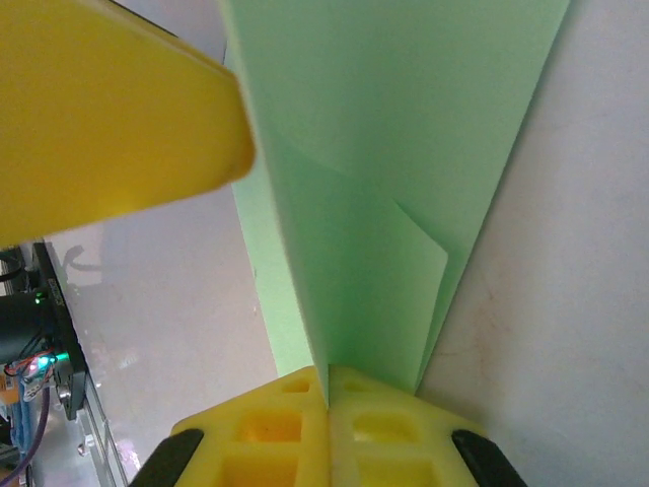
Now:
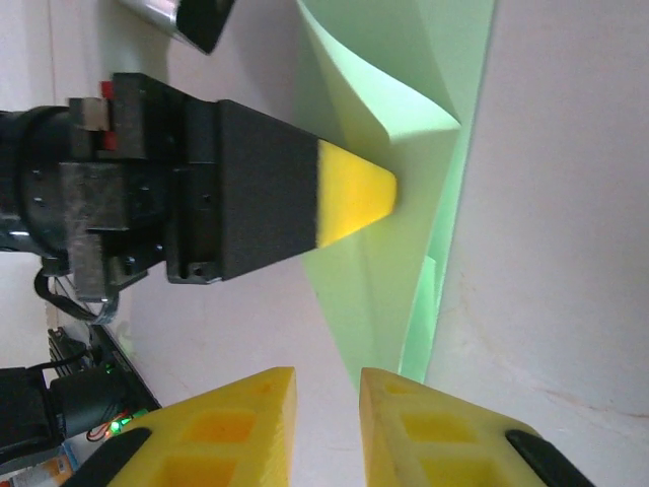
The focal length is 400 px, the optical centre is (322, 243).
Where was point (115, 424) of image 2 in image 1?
[41, 361]
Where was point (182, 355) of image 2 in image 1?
[102, 303]
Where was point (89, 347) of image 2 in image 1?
[29, 268]
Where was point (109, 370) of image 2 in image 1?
[38, 300]
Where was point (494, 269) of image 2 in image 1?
[564, 304]
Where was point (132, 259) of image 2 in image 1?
moved
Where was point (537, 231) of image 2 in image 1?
out of view
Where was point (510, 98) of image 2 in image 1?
out of view
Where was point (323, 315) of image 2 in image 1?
[247, 301]
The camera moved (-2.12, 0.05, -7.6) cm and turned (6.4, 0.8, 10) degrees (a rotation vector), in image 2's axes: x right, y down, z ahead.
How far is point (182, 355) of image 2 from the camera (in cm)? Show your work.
Same point in image 1: (102, 303)
Lens distortion: small
Without the rotation = (102, 303) rotated by (-6.4, -0.8, -10) degrees = (106, 390)
Shift in x = 106 − 182 = -76 px
Pixels from centre = 106 − 322 = -216 px
Depth = (focal length × move right − pixels from centre × move ahead) / shift = (400 × (-2.12) − (-216) × (-7.6)) / (-76) = (-848 − 1641.6) / (-76) = -2489.6 / (-76) = 32.8 cm
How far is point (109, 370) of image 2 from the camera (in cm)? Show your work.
Same point in image 1: (38, 300)
Lens distortion: small
Without the rotation = (38, 300) rotated by (-6.4, -0.8, -10) degrees = (40, 399)
Shift in x = 40 − 109 = -69 px
Pixels from centre = 40 − 322 = -282 px
Depth = (focal length × move right − pixels from centre × move ahead) / shift = (400 × (-2.12) − (-282) × (-7.6)) / (-69) = (-848 − 2143.2) / (-69) = -2991.2 / (-69) = 43.4 cm
